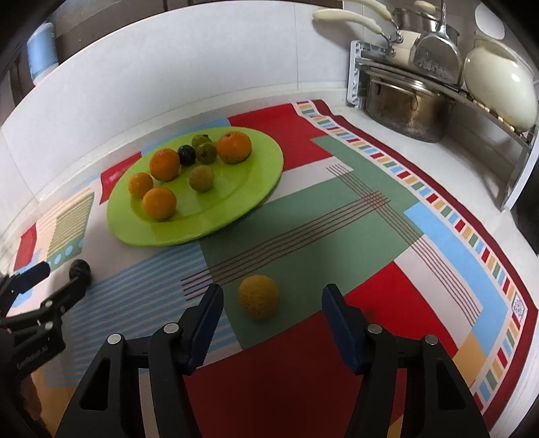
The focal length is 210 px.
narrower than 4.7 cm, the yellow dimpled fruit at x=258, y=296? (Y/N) Y
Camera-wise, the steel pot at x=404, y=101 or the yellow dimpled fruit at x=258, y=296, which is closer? yellow dimpled fruit
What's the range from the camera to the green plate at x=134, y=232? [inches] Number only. 6.4
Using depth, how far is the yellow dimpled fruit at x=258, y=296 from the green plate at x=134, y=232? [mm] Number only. 133
